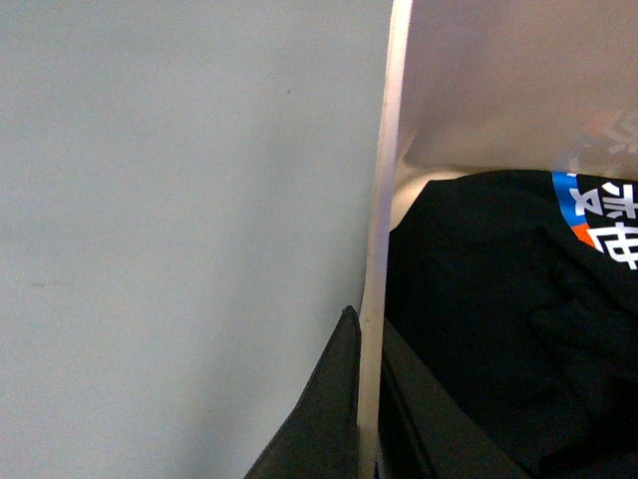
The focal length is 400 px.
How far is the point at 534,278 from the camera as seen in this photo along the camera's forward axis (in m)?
0.23

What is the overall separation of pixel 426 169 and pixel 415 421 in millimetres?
186

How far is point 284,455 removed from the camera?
0.06m

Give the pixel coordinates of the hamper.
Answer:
[498,81]

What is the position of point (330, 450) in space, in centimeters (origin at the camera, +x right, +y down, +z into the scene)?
(0.2, 3.0, 5.9)

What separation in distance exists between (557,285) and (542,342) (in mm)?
34

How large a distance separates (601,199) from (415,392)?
0.720ft

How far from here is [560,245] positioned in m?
0.23

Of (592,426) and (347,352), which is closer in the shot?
(347,352)

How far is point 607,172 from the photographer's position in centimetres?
22.5

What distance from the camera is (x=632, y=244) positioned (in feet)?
0.73

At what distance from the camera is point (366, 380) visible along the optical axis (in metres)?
0.07

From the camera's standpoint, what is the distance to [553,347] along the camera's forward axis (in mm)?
222

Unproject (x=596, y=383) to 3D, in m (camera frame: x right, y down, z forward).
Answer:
(0.153, 0.076, 0.217)

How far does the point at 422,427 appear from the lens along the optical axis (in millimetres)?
63

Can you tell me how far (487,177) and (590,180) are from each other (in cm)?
5.8

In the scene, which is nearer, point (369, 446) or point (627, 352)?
point (369, 446)
